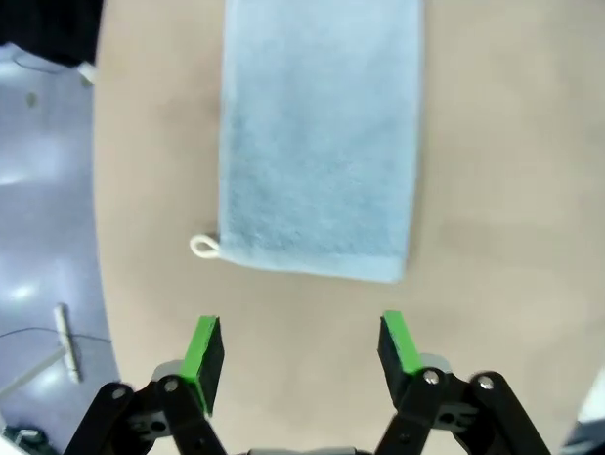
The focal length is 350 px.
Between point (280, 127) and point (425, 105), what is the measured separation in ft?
0.410

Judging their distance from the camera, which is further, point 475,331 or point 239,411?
point 239,411

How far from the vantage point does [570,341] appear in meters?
0.289

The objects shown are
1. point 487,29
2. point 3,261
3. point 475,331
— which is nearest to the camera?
point 487,29

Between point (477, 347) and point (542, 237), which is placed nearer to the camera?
point (542, 237)

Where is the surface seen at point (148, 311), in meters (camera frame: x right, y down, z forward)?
(-0.173, 0.094, 0.364)

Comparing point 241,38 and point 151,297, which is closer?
point 241,38

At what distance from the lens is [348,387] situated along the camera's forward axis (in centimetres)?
34.1

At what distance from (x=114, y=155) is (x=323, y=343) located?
0.945ft

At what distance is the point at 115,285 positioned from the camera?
0.365 metres

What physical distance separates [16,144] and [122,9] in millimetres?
1738

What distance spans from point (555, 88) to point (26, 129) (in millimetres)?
2020

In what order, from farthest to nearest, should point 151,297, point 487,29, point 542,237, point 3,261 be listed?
point 3,261 > point 151,297 > point 542,237 > point 487,29

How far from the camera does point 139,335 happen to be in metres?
0.374

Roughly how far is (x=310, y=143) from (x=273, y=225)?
0.080 metres

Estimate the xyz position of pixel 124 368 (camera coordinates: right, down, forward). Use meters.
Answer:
(-0.229, 0.181, 0.392)

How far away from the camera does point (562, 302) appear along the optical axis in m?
0.283

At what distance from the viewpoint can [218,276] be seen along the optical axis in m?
0.338

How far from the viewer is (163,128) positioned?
0.315m

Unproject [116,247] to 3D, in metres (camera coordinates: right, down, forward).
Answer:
(-0.204, 0.021, 0.354)

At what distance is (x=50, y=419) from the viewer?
1858 millimetres

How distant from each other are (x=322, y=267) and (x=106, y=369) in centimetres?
179.8

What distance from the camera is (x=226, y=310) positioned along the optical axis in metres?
0.345
